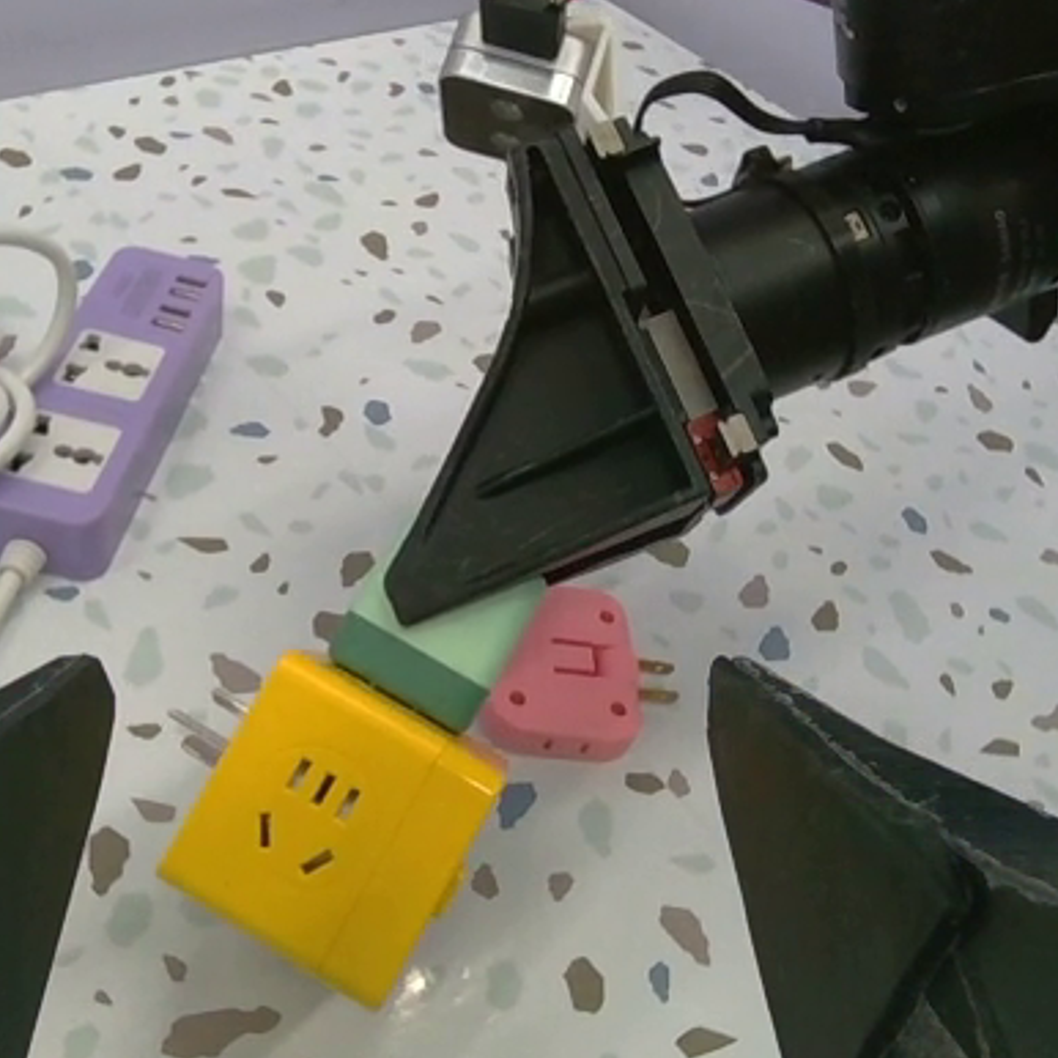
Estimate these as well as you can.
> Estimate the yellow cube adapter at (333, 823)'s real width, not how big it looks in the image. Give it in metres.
0.058 m
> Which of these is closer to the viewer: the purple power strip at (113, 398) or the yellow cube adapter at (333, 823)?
The yellow cube adapter
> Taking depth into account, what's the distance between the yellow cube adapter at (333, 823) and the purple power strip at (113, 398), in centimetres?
22.1 cm
